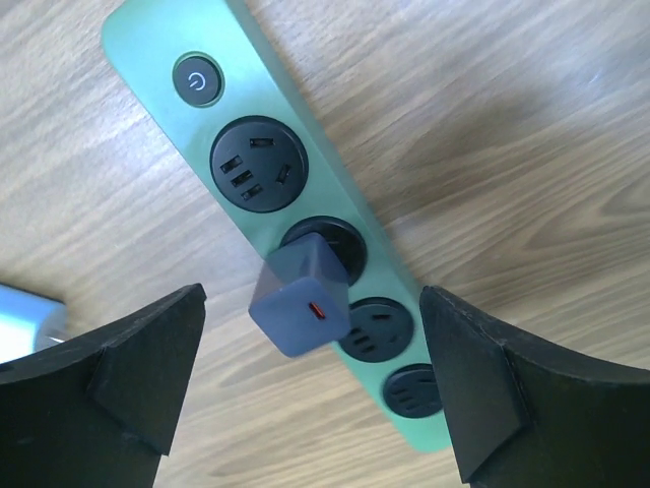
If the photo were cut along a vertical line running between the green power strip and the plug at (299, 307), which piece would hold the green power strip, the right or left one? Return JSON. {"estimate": "left"}
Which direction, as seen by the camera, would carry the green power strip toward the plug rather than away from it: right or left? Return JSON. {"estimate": "right"}
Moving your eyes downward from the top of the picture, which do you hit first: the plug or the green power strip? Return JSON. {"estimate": "the green power strip"}
